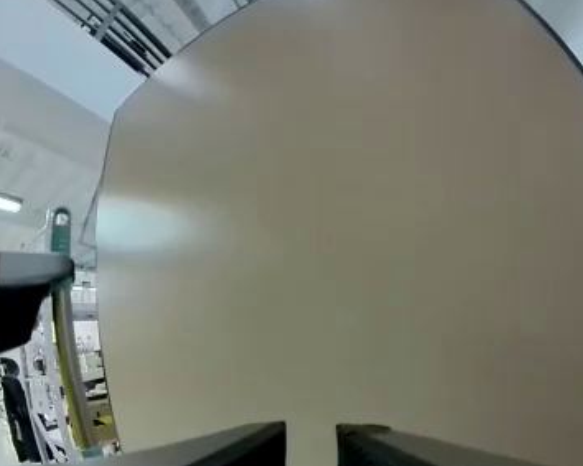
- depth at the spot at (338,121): 26.6cm
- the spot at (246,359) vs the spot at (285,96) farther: the spot at (285,96)
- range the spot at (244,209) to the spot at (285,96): 15.6cm
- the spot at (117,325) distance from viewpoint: 40.2cm
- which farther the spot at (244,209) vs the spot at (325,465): the spot at (244,209)
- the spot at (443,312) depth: 16.8cm
